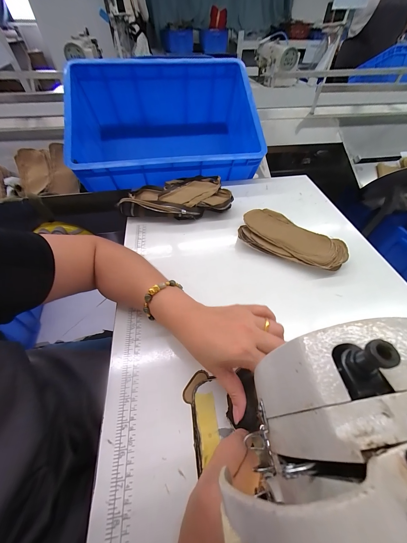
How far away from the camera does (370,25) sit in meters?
1.373

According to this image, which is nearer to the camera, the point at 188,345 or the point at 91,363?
the point at 188,345

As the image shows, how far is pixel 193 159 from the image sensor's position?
53.0 centimetres

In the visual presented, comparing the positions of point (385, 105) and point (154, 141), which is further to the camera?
point (385, 105)

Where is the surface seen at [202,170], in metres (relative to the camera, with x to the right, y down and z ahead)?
(-0.003, -0.284, 0.569)

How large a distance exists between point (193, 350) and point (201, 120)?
2.778ft

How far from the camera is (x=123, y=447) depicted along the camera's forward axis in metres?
0.236

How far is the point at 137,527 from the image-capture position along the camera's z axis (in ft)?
0.654

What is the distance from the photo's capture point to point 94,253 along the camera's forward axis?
31.6 centimetres

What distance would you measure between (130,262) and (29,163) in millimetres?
588

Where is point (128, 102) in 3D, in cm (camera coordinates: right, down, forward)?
(-25.7, -57.9, 69.5)

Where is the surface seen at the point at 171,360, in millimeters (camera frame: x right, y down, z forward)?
(-47, 131, 297)

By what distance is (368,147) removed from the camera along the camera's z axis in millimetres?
1056

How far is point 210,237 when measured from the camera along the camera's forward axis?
45.8cm

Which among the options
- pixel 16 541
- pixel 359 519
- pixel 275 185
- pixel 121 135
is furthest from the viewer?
pixel 121 135

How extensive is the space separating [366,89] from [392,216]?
54.7 centimetres

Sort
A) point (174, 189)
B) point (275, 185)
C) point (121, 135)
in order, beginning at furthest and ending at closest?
point (121, 135)
point (275, 185)
point (174, 189)

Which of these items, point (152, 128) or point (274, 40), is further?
point (274, 40)

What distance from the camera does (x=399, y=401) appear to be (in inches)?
2.96

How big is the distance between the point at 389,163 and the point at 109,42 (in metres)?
1.703

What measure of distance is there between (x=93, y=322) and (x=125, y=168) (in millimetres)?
515

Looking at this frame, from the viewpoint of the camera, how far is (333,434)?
0.076 metres

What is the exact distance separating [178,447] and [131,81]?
0.921 meters
